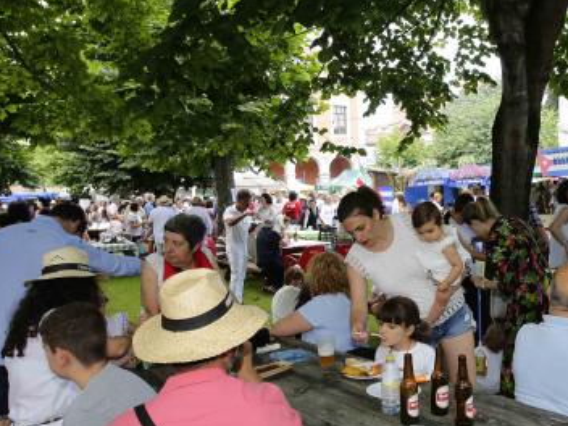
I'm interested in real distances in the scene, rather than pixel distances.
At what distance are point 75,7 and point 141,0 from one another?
758 mm

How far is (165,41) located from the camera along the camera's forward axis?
448 centimetres

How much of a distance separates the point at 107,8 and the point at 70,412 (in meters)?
6.06

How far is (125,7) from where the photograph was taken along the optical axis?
744cm

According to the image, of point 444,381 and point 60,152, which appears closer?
point 444,381

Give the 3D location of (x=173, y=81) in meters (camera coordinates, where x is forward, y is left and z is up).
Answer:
(4.55, 0.76, 0.95)

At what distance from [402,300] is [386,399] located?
611 mm

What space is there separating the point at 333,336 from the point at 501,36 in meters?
2.94

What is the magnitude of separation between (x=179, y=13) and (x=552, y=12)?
10.7 ft

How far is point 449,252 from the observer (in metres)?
4.17

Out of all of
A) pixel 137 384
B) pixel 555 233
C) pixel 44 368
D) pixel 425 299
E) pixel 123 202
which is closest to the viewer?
pixel 137 384

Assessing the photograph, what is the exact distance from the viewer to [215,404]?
1817mm

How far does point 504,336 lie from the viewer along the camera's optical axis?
509 centimetres

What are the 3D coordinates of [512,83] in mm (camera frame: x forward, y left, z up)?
(4912, -2004, 1139)

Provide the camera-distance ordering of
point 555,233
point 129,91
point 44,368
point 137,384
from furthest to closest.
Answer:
point 129,91 > point 555,233 > point 44,368 > point 137,384

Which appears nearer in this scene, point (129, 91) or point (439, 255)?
point (439, 255)

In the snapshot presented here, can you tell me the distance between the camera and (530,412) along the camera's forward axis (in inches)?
106

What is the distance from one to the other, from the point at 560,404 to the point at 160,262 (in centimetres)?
385

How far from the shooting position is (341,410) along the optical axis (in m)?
2.95

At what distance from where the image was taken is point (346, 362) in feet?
11.9

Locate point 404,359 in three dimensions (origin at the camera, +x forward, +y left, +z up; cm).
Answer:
(304, -64, -77)

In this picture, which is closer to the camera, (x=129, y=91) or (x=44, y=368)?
(x=44, y=368)

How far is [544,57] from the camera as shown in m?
5.23
